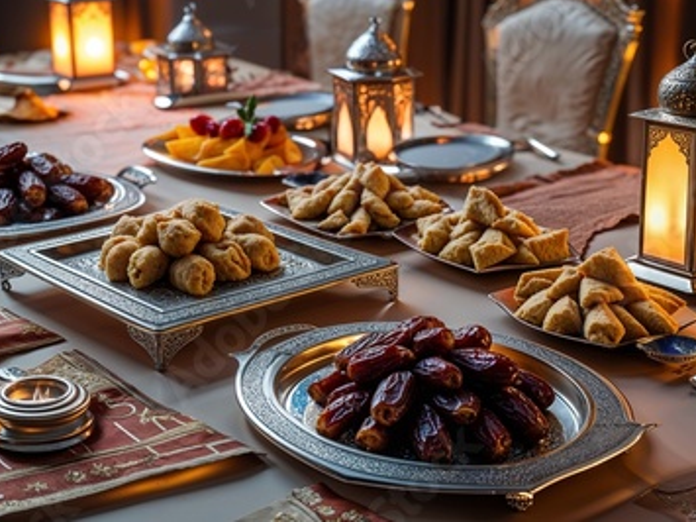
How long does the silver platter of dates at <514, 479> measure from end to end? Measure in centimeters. About 36 cm, I think.
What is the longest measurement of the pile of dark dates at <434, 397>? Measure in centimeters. I'd guess 20 cm.
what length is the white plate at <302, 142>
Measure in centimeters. That's around 24 cm.
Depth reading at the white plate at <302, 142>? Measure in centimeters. Depth: 273 cm.
